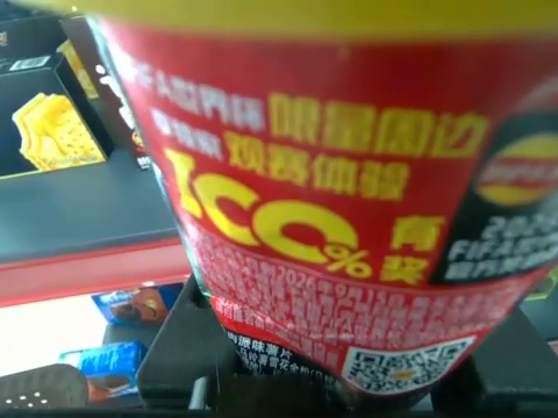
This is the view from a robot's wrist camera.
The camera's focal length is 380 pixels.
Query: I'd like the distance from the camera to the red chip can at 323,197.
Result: Close to 0.040m.
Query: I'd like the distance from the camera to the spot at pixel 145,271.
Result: Close to 0.319m.
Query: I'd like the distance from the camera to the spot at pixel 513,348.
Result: Close to 0.068m.
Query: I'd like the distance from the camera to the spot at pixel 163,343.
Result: Close to 0.076m.
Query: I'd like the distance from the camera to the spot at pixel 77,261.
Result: Close to 0.317m.
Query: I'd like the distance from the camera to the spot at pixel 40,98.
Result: Close to 0.350m.
